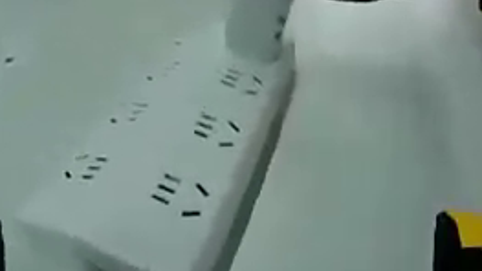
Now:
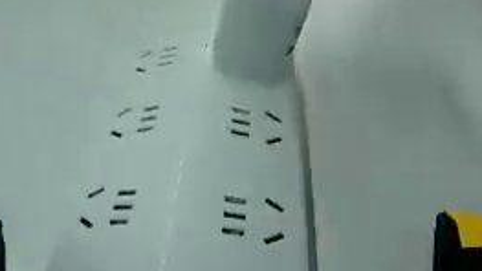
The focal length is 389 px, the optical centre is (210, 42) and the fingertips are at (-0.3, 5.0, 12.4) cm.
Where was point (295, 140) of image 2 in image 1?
[270, 111]
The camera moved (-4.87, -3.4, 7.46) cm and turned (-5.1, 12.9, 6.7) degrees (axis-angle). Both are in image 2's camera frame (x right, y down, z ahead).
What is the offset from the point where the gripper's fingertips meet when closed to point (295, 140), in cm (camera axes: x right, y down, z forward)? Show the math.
Match in image 1: (270, 111)
Lens distortion: small
Without the rotation = (270, 111) rotated by (5.1, -12.9, -6.7) degrees = (187, 73)
Shift in x = 187 - 295 = -108 px
Pixels from centre = 187 - 210 = -23 px
Depth = (focal length * move right - pixels from centre * move ahead) / shift = (389 * (-4.87) - (-23) * 7.46) / (-108) = (-1894.43 - (-171.58)) / (-108) = -1722.85 / (-108) = 16.0 cm
Right of the camera ~ 3.6 cm
Down from the camera ~ 4.2 cm
From the fingertips = (right, down, depth) - fingertips = (3.6, 4.2, 16.0) - (-0.3, 5.0, 12.4) = (3.9, -0.8, 3.6) cm
Would the fingertips close on that exact spot? no
